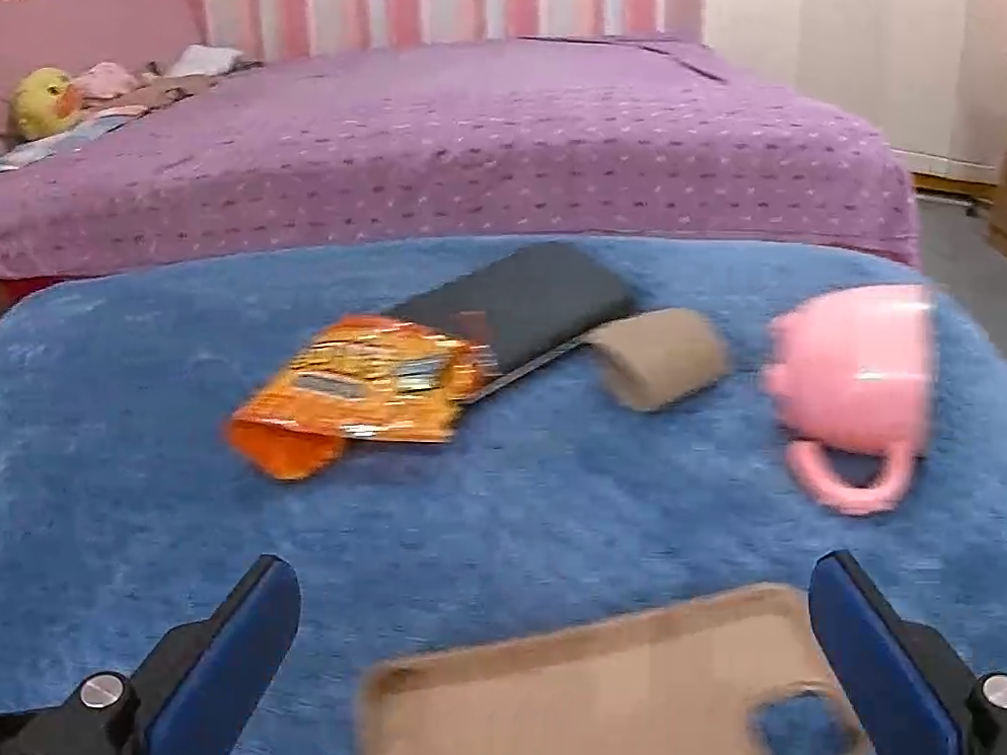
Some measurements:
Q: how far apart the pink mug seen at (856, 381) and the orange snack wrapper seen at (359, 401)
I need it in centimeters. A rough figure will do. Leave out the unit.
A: 21
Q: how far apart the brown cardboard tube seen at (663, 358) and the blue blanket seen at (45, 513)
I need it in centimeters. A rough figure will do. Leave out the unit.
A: 31
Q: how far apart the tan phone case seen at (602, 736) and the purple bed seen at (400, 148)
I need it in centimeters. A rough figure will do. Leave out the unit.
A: 88
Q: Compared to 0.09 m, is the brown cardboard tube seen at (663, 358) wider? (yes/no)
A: no
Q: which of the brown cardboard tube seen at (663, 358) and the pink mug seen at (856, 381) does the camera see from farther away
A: brown cardboard tube
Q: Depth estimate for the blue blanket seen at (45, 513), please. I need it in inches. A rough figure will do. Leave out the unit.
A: 9
